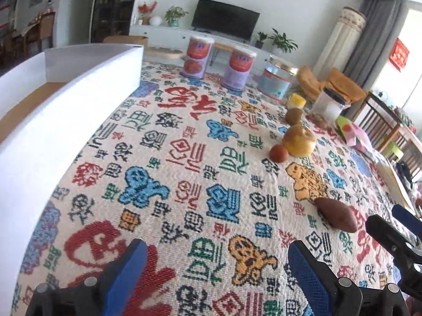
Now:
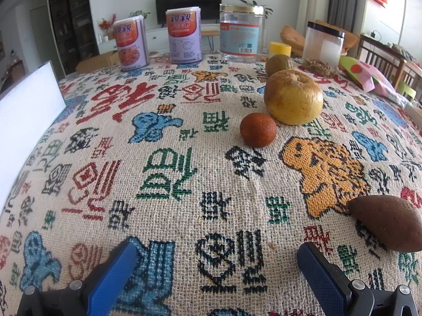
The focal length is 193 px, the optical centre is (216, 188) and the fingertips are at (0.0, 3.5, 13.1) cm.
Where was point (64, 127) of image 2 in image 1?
[145, 104]
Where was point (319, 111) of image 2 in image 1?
[310, 152]
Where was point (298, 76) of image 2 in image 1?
[305, 131]
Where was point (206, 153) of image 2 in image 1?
[252, 157]
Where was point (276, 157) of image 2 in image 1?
[284, 169]
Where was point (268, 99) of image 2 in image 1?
[286, 139]
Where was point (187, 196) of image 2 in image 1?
[244, 174]
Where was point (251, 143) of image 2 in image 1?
[273, 159]
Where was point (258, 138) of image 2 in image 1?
[278, 158]
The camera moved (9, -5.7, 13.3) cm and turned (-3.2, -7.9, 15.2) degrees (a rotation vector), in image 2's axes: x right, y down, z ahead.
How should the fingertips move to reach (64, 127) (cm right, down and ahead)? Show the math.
Match in image 1: (145, 104)
Lens distortion: too large to triangulate
Depth by eye ≈ 20.5 cm
Right of the camera ≈ -22.1 cm
Down from the camera ≈ -8.9 cm
From the fingertips = (right, down, depth) − fingertips = (-22.1, -8.9, 20.5) − (0.0, 3.5, 13.1) = (-22.1, -12.4, 7.4) cm
Would the fingertips close on that exact spot? no
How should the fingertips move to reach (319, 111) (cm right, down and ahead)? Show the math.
Match in image 1: (310, 152)
Lens distortion: significant, but it mostly cancels in the depth
Without the rotation = (310, 152) rotated by (3.2, 7.9, -15.2) degrees = (331, 108)
Disparity in x = 331 − 319 = 12 px
Pixels from centre = 331 − 216 = 115 px
Depth = (focal length × move right − pixels from centre × move ahead) / disparity = (193 × 9 − 115 × 13.3) / 12 = (1737 − 1529.5) / 12 = 207.5 / 12 = 17.3 cm
Right of the camera ≈ 11.0 cm
Down from the camera ≈ -8.2 cm
From the fingertips = (right, down, depth) − fingertips = (11.0, -8.2, 17.3) − (0.0, 3.5, 13.1) = (11.0, -11.7, 4.2) cm
Would the fingertips close on that exact spot? no
